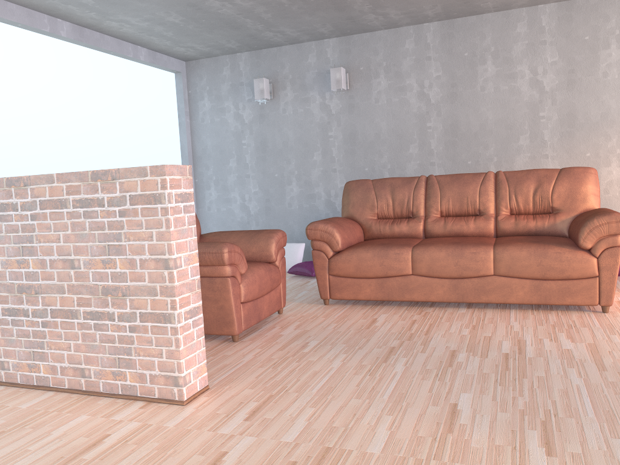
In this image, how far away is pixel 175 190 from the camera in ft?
7.67

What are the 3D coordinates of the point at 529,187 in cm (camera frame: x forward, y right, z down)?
(421, 172, -35)

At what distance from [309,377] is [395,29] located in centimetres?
405

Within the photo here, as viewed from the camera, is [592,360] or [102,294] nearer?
[102,294]

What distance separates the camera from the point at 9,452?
2016mm

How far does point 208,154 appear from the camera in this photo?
6.36 m

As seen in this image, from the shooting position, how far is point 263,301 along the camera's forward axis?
362 centimetres

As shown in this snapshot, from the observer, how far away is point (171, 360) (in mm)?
2371

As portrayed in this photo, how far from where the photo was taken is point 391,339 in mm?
3177

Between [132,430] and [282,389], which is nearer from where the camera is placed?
[132,430]

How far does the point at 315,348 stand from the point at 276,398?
2.36ft

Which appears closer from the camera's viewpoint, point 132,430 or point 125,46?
point 132,430

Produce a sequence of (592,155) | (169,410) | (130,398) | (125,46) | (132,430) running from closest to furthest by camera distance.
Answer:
(132,430) → (169,410) → (130,398) → (592,155) → (125,46)

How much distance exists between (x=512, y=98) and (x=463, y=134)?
0.55 meters

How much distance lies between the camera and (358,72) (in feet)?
18.5

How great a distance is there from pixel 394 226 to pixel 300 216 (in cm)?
174

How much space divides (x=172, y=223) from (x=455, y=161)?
12.3ft

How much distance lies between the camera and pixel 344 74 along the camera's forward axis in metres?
5.58

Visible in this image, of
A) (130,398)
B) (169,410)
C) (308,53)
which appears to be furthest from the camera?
(308,53)

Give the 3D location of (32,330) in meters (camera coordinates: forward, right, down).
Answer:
(2.65, -1.37, 0.49)

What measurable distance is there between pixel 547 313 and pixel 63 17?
176 inches

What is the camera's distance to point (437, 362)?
2728mm

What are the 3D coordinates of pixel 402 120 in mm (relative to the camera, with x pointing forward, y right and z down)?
(5517, 955, -1148)
